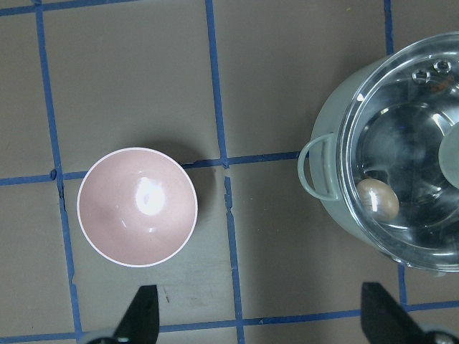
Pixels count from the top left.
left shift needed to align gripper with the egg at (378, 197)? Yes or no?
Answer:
no
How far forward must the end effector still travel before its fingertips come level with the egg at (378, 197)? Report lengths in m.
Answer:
0.232 metres from the fingertips.
